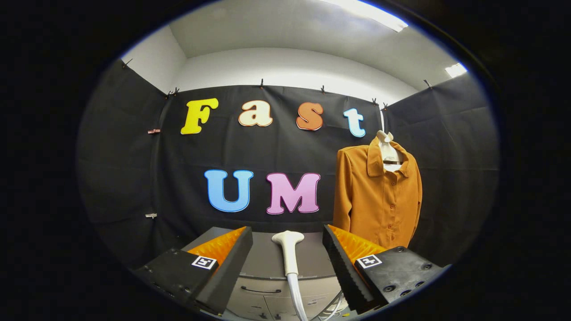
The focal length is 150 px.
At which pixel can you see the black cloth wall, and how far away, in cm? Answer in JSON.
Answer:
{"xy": [250, 156], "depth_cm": 92.4}

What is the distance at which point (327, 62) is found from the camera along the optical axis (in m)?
1.182

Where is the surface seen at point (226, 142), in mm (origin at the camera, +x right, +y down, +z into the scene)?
(-414, -183, 896)

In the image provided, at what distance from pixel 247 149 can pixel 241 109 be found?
1.147ft

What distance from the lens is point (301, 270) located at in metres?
0.296

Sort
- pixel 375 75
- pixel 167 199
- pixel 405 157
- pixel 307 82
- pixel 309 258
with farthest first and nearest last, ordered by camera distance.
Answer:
1. pixel 375 75
2. pixel 307 82
3. pixel 167 199
4. pixel 405 157
5. pixel 309 258

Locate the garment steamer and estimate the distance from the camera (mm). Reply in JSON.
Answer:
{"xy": [289, 254], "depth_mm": 350}

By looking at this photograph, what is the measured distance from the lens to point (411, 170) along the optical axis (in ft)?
1.464

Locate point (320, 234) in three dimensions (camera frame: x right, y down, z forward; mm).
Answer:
(129, 323, 537)

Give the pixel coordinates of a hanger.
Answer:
(389, 154)

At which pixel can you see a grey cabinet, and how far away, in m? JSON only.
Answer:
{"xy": [263, 263], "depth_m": 0.336}

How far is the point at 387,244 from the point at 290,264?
38.8 centimetres

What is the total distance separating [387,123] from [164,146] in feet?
6.445

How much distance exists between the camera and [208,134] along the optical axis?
87.6 centimetres

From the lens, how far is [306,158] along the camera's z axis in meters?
0.997

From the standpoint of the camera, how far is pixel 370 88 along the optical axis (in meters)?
1.230

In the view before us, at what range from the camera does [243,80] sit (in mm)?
1003

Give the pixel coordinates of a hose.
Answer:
(298, 299)

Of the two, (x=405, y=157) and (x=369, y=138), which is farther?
(x=369, y=138)

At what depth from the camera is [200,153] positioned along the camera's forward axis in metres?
0.856

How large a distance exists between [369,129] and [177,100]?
67.78 inches

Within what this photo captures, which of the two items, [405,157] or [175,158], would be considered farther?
[175,158]
